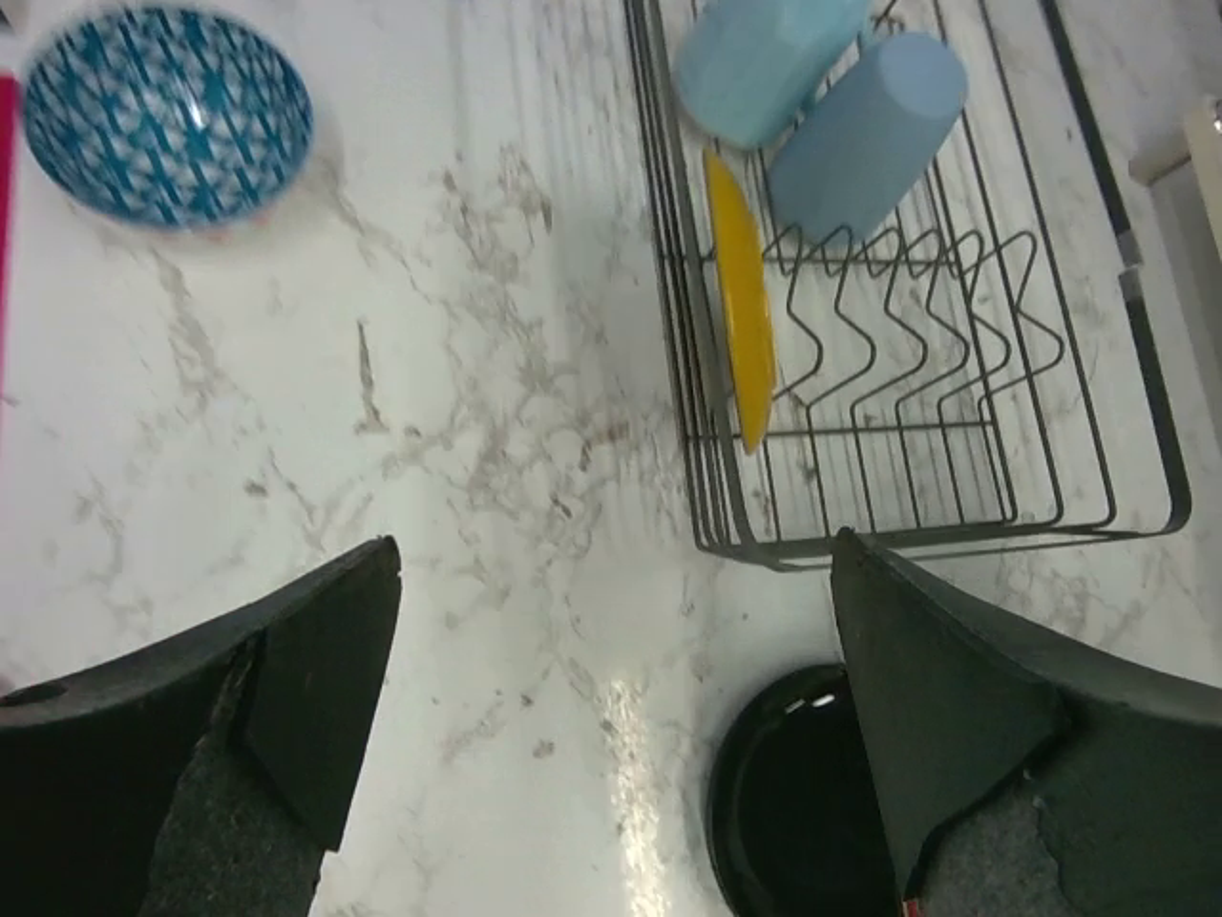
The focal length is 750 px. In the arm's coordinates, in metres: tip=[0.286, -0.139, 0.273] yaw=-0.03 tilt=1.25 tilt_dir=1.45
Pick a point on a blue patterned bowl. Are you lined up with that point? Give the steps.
Blue patterned bowl: pixel (165, 115)
Spot straight below the gripper: (494, 668)
Gap right in the picture ~ -0.183 m
Gap up in the picture ~ 0.259 m
Picture right, in the arm's axes = (cos(yaw), sin(yaw)) = (cos(-0.03), sin(-0.03)) = (1.000, -0.030)
Picture up, in the arm's axes = (-sin(yaw), cos(yaw)) = (0.030, 1.000)
Move = gap right * picture right + gap up * picture up = -0.183 * (1.000, -0.030) + 0.259 * (0.030, 1.000) = (-0.175, 0.264) m
Goal = tip + move = (0.286, -0.139) + (-0.175, 0.264) = (0.111, 0.125) m
Distance to move = sqrt((-0.175)**2 + 0.264**2) = 0.317 m
Lined up (within 0.02 m)? 0.317 >= 0.02, so no
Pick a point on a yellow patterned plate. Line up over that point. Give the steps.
Yellow patterned plate: pixel (739, 316)
Spot straight below the gripper: (494, 668)
Gap right in the picture ~ 0.080 m
Gap up in the picture ~ 0.128 m
Picture right, in the arm's axes = (cos(yaw), sin(yaw)) = (cos(-0.03), sin(-0.03)) = (1.000, -0.030)
Picture up, in the arm's axes = (-sin(yaw), cos(yaw)) = (0.030, 1.000)
Move = gap right * picture right + gap up * picture up = 0.080 * (1.000, -0.030) + 0.128 * (0.030, 1.000) = (0.084, 0.126) m
Goal = tip + move = (0.286, -0.139) + (0.084, 0.126) = (0.370, -0.013) m
Distance to move = sqrt(0.084**2 + 0.126**2) = 0.151 m
Already lined up (within 0.02 m)? 0.151 >= 0.02, so no
